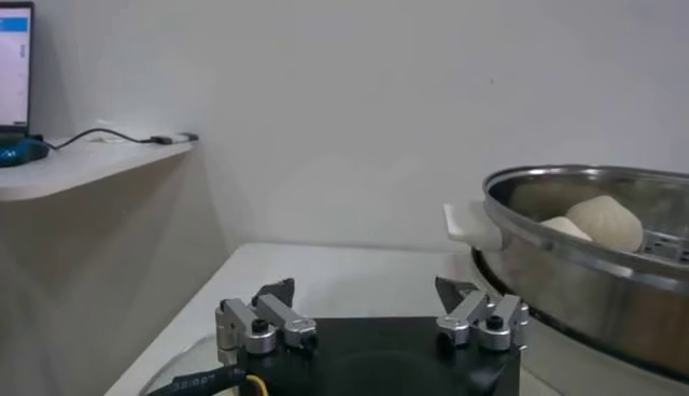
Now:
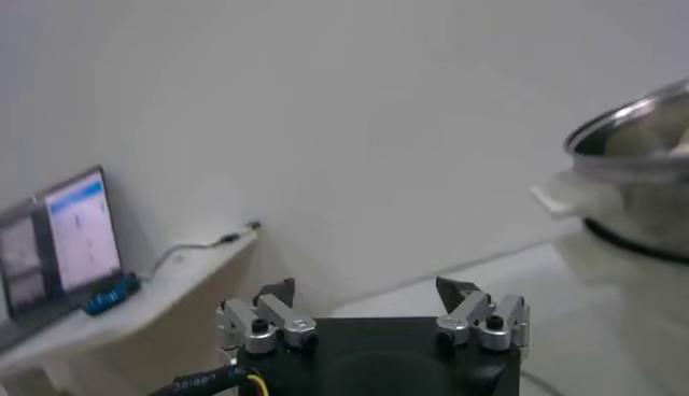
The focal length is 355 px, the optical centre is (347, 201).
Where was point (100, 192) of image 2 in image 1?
[24, 33]
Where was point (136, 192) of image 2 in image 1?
[70, 51]
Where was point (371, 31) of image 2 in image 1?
out of view
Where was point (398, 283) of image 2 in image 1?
[309, 241]
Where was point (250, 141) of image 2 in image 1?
[215, 52]
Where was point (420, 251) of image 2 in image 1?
[339, 219]
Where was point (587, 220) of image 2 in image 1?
[473, 247]
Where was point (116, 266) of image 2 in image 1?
[22, 122]
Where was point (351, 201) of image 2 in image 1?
[294, 151]
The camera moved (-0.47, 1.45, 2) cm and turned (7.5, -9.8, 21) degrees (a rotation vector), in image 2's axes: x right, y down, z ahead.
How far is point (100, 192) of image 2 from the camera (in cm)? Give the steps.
Same point in image 1: (24, 33)
Lens distortion: small
Without the rotation = (24, 33) rotated by (-7.5, 9.8, -21) degrees = (104, 199)
Shift in y = 199 - 192 = 7 px, too small to triangulate
Depth by eye ~ 76.6 cm
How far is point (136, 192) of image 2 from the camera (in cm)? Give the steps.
Same point in image 1: (70, 51)
Lens distortion: small
Without the rotation = (70, 51) rotated by (-7.5, 9.8, -21) degrees = (140, 198)
Shift in y = 198 - 192 = 6 px, too small to triangulate
Depth by eye ~ 76.0 cm
